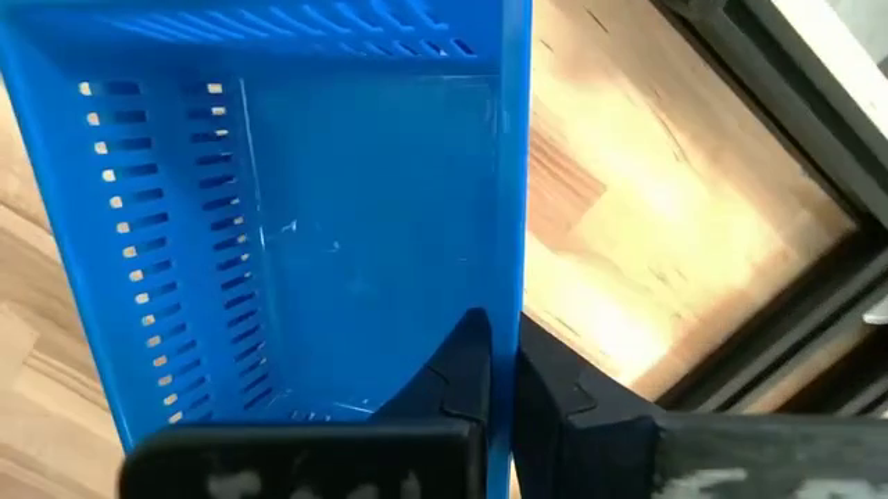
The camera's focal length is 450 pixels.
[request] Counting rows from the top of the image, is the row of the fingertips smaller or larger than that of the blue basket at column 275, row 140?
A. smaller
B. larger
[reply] B.
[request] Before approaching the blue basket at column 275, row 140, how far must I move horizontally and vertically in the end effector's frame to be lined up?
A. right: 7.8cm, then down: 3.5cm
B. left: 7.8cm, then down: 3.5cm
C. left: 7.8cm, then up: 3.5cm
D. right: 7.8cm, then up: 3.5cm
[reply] C.
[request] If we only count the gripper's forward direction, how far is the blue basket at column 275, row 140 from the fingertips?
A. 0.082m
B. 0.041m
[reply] A.
